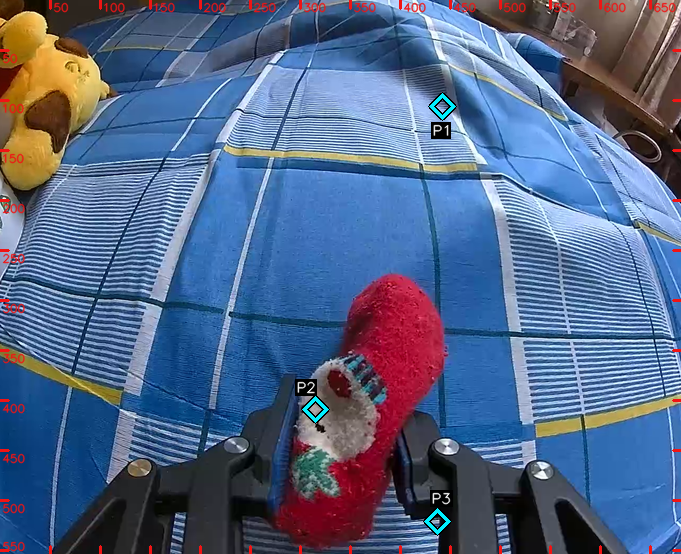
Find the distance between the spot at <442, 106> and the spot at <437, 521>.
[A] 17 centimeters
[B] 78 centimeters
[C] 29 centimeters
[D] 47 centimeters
C

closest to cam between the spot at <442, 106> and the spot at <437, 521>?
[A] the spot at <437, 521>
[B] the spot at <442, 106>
A

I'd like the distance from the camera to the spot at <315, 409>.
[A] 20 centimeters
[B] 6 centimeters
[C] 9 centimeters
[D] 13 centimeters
C

